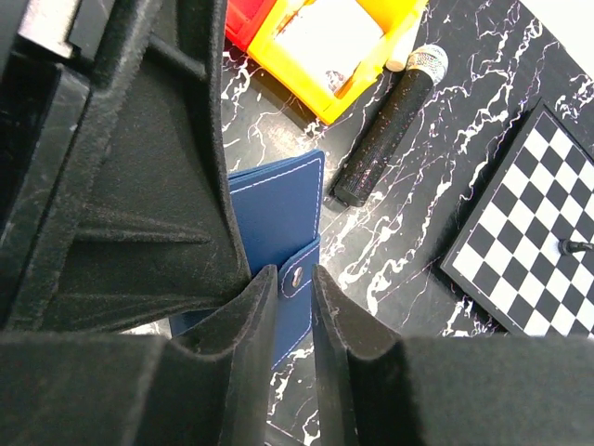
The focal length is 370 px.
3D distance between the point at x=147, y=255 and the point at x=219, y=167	3.0 cm
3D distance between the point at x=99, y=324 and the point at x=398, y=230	41.4 cm
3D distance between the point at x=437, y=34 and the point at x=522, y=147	19.8 cm
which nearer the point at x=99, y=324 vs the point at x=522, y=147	The point at x=99, y=324
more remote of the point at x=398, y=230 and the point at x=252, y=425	The point at x=398, y=230
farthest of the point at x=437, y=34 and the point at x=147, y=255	The point at x=437, y=34
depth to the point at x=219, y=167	9.4 cm
